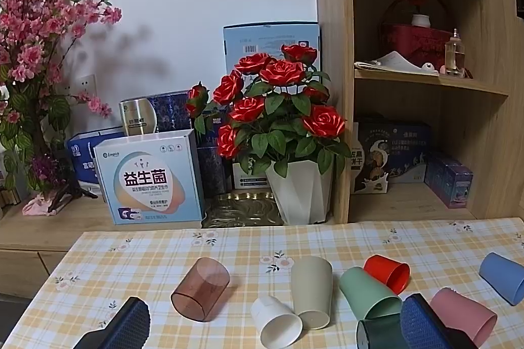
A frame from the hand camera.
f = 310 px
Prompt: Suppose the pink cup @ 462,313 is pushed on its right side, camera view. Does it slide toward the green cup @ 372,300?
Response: Yes.

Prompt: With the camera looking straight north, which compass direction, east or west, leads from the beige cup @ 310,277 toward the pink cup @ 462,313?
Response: East.

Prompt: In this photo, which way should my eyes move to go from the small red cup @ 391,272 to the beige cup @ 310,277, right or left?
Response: Left.

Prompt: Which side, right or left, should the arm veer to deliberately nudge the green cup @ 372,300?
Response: Right.

